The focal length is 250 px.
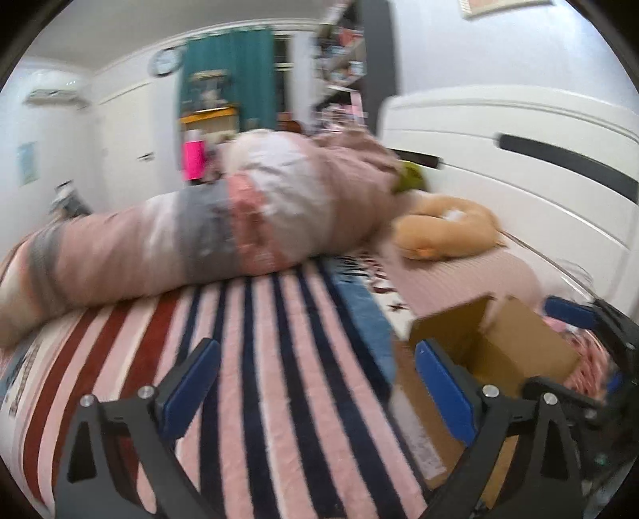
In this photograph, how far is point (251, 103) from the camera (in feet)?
7.368

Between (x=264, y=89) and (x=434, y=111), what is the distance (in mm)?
2246

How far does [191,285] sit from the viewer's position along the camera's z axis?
61.2 centimetres

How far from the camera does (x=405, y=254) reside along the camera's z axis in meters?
0.535

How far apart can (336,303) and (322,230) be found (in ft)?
0.627

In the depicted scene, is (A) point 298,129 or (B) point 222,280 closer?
(B) point 222,280

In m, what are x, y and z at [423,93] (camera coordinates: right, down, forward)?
(0.500, -0.838, 0.859)

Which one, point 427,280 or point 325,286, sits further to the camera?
point 325,286

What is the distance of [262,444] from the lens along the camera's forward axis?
264mm

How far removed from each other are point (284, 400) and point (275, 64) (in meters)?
3.280

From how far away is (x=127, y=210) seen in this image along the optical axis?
1.697ft

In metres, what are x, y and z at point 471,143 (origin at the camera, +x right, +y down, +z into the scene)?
(0.561, -0.462, 0.680)

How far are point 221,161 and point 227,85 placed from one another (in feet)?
3.184

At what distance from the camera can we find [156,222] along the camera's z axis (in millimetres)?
506

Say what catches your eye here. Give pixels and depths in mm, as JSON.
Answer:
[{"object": "bed", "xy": [280, 359], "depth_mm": 405}]

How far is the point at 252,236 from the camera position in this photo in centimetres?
59.5

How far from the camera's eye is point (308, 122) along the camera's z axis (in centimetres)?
261.6

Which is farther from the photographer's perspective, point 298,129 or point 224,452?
point 298,129
